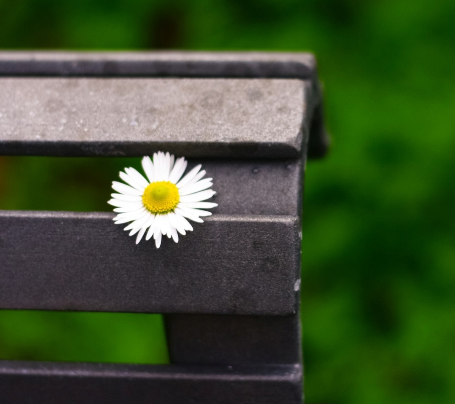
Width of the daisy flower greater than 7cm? nope
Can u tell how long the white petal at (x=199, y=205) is 1cm
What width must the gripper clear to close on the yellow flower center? 1cm
